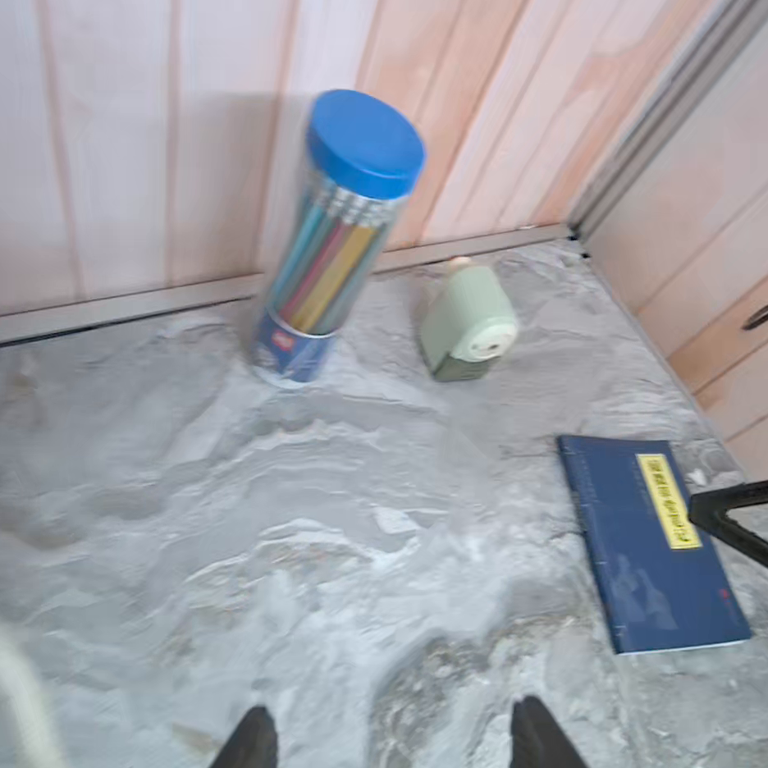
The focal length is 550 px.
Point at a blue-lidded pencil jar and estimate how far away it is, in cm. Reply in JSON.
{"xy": [362, 140], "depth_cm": 28.8}
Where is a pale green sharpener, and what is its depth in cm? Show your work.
Location: (471, 322)
Edges: (443, 381), (495, 274)
Size in the image = sqrt((495 - 443)^2 + (381 - 274)^2) = 119 px
Real size ≈ 9.6 cm
Depth = focal length * real size / size in the image = 550 * 9.6 / 119 = 44.4 cm
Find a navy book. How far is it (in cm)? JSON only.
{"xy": [668, 598], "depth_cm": 46.7}
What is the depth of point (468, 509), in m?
0.450
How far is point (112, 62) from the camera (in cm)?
31.9
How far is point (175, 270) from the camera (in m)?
0.463
